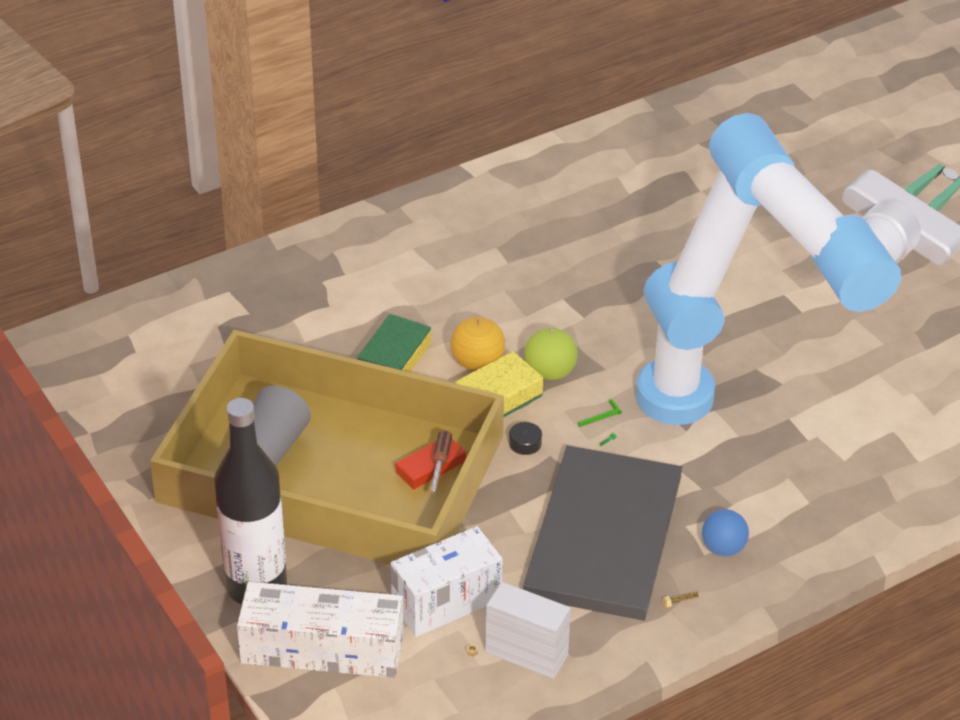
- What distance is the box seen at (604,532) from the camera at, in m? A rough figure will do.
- 2.7 m
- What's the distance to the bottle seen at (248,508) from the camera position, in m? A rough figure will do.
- 2.5 m
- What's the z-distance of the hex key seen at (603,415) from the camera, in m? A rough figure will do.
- 2.9 m
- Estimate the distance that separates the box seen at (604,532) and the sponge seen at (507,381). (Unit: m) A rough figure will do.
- 0.3 m
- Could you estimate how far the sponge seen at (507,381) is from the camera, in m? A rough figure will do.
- 2.9 m
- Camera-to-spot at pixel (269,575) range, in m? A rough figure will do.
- 2.6 m
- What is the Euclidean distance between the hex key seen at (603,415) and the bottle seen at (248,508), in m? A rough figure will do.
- 0.6 m
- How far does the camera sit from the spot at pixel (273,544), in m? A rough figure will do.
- 2.6 m
